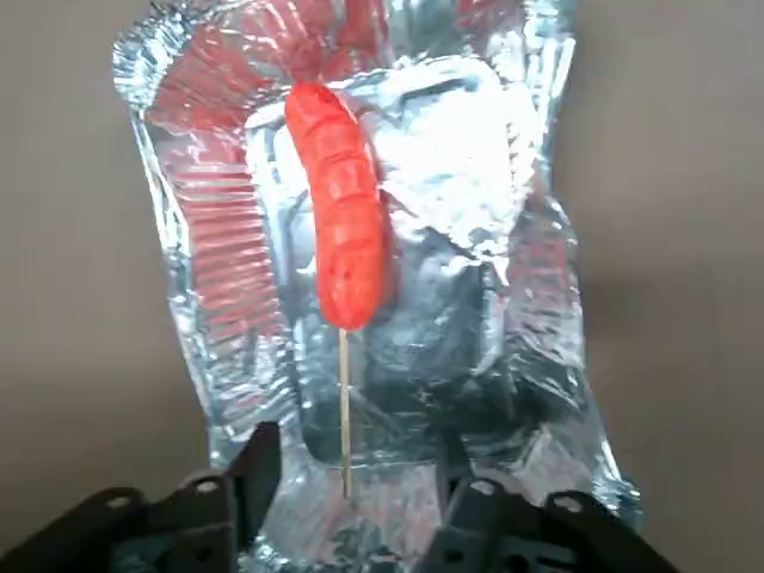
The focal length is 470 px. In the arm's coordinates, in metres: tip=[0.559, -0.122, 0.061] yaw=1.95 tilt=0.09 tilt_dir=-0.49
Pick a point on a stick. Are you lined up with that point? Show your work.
Stick: pixel (344, 418)
Spot straight below the gripper: (378, 377)
Offset right in the image ≈ -0.016 m
Offset up in the image ≈ -0.022 m
Image right, in the arm's axes = (cos(yaw), sin(yaw)) = (cos(1.95), sin(1.95)) = (-0.370, 0.929)
Image up, in the arm's axes = (-sin(yaw), cos(yaw)) = (-0.929, -0.370)
Move = offset right * image right + offset up * image up = -0.016 * (-0.370, 0.929) + (-0.022) * (-0.929, -0.370) = (0.026, -0.007) m
Goal = tip + move = (0.559, -0.122) + (0.026, -0.007) = (0.585, -0.129) m
Length of the move = sqrt(0.026^2 + (-0.007)^2) = 0.027 m
Lined up (within 0.02 m)? 0.027 >= 0.02, so no
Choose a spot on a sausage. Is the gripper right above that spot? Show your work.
Sausage: pixel (347, 228)
Spot straight below the gripper: (378, 377)
Offset right in the image ≈ -0.010 m
Offset up in the image ≈ 0.069 m
Image right, in the arm's axes = (cos(yaw), sin(yaw)) = (cos(1.95), sin(1.95)) = (-0.370, 0.929)
Image up, in the arm's axes = (-sin(yaw), cos(yaw)) = (-0.929, -0.370)
Move = offset right * image right + offset up * image up = -0.010 * (-0.370, 0.929) + 0.069 * (-0.929, -0.370) = (-0.060, -0.035) m
Goal = tip + move = (0.559, -0.122) + (-0.060, -0.035) = (0.499, -0.157) m
Length of the move = sqrt((-0.060)^2 + (-0.035)^2) = 0.069 m
Lined up (within 0.02 m)? 0.069 >= 0.02, so no
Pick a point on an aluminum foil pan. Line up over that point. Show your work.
Aluminum foil pan: pixel (537, 336)
Spot straight below the gripper: (378, 377)
Offset right in the image ≈ 0.063 m
Offset up in the image ≈ 0.030 m
Image right, in the arm's axes = (cos(yaw), sin(yaw)) = (cos(1.95), sin(1.95)) = (-0.370, 0.929)
Image up, in the arm's axes = (-sin(yaw), cos(yaw)) = (-0.929, -0.370)
Move = offset right * image right + offset up * image up = 0.063 * (-0.370, 0.929) + 0.030 * (-0.929, -0.370) = (-0.051, 0.047) m
Goal = tip + move = (0.559, -0.122) + (-0.051, 0.047) = (0.508, -0.075) m
Length of the move = sqrt((-0.051)^2 + 0.047^2) = 0.069 m
Lined up before the move (within 0.02 m)? 0.069 >= 0.02, so no
